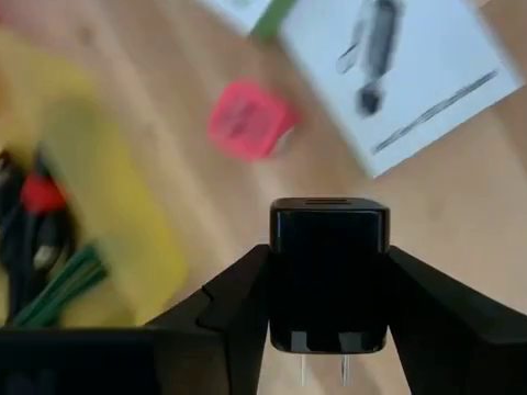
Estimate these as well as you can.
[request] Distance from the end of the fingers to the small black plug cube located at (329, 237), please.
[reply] 0.020 metres.
